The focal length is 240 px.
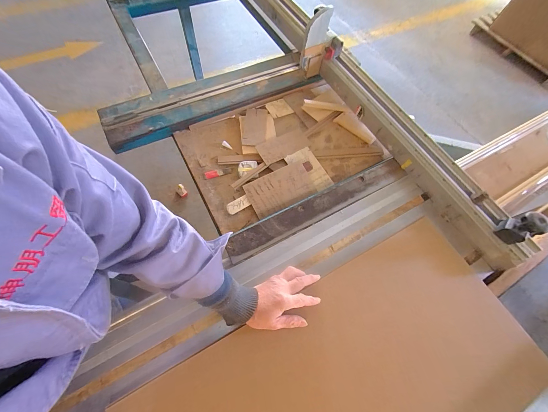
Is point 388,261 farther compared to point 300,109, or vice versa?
point 300,109

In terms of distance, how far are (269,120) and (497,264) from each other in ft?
2.21

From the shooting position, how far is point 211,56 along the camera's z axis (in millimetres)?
2307

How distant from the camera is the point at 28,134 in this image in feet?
0.54

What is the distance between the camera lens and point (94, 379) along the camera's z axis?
0.42 m

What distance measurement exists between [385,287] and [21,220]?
1.914 ft

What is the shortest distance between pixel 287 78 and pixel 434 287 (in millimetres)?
727

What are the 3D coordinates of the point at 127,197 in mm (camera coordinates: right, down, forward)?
(-188, -11, 310)

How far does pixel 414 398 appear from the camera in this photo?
0.44 metres

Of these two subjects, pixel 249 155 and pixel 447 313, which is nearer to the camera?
pixel 447 313

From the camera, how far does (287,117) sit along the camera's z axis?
2.495 feet

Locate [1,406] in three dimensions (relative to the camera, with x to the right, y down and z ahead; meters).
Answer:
(-0.190, 0.139, 0.168)

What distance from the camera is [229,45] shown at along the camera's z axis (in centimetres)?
218.8

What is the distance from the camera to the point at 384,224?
0.59m

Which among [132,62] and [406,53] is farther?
[406,53]

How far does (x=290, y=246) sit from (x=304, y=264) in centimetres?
5.1

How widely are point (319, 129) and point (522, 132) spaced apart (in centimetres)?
72.8

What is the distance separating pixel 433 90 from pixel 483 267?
194.0 centimetres

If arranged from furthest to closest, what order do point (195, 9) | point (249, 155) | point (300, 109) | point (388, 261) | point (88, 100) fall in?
point (195, 9) > point (88, 100) > point (300, 109) > point (249, 155) > point (388, 261)

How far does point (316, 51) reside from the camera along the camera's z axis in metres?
0.73

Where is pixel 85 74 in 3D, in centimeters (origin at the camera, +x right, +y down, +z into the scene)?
(-131.3, -91.4, 167.7)

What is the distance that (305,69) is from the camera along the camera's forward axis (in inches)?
30.45

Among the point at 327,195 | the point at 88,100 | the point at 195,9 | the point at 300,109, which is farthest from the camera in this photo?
the point at 195,9
